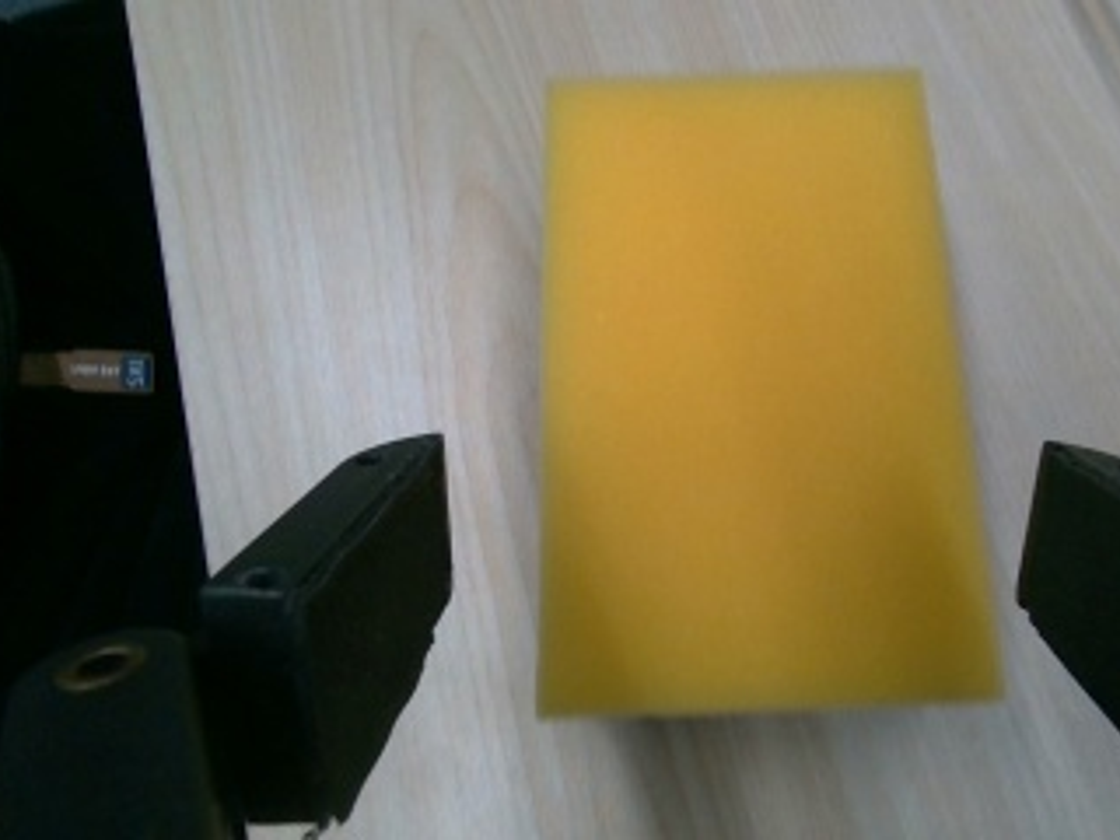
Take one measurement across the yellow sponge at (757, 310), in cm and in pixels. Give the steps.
Actual size ≈ 10.9 cm
Endpoints: (751, 78), (770, 708)
Size in the image = sqrt((770 - 751)^2 + (708 - 78)^2) = 630 px
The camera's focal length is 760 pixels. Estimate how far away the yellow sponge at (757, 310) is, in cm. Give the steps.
Depth = focal length * actual size / size in the image = 760 * 10.9 / 630 = 13.1 cm
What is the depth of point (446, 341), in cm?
16.3
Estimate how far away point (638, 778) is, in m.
0.142
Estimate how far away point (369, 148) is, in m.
0.175
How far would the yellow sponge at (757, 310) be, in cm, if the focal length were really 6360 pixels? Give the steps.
Depth = focal length * actual size / size in the image = 6360 * 10.9 / 630 = 110.0 cm
